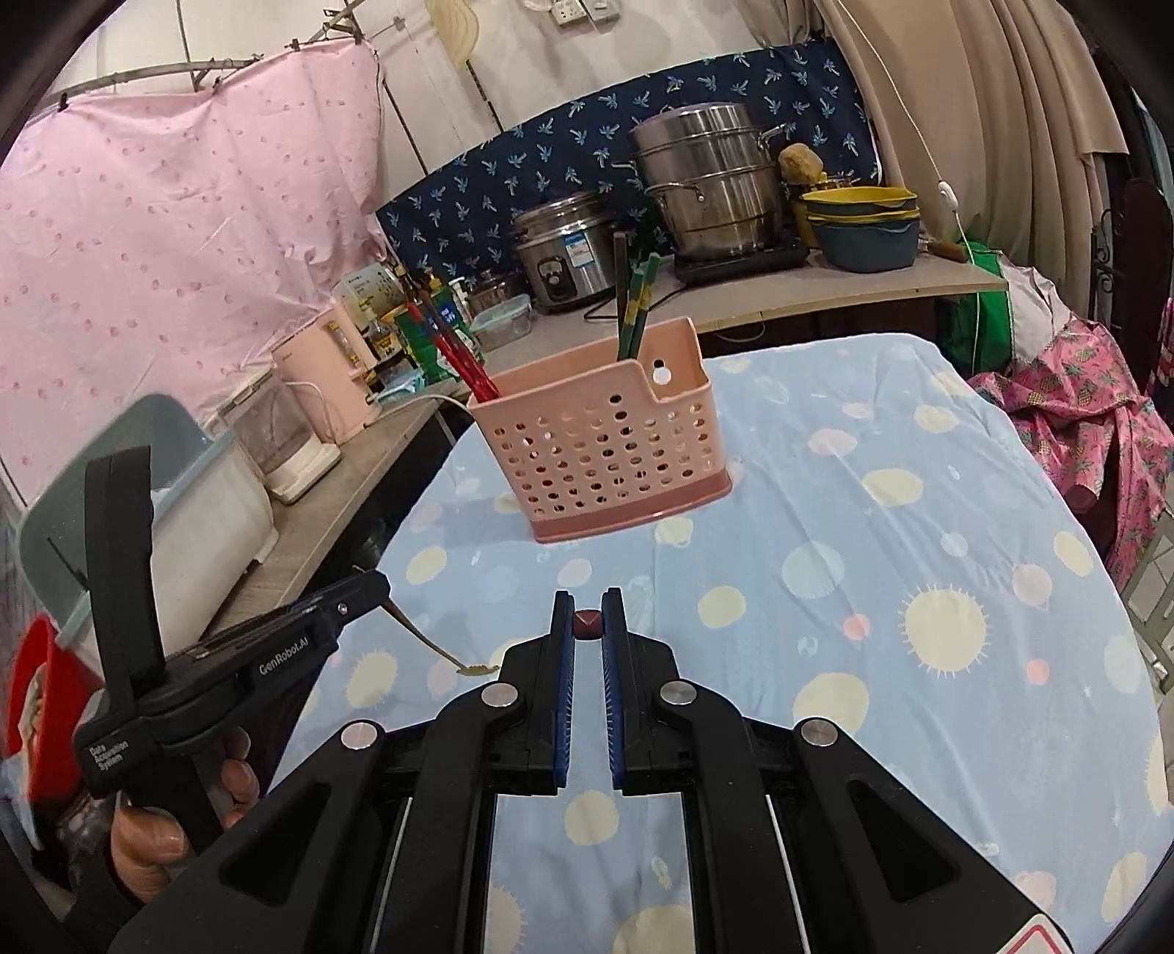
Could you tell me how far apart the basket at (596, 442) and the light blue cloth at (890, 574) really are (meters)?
0.240 meters
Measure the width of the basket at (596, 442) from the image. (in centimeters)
17.9 centimeters
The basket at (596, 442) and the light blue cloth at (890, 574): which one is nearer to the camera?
the light blue cloth
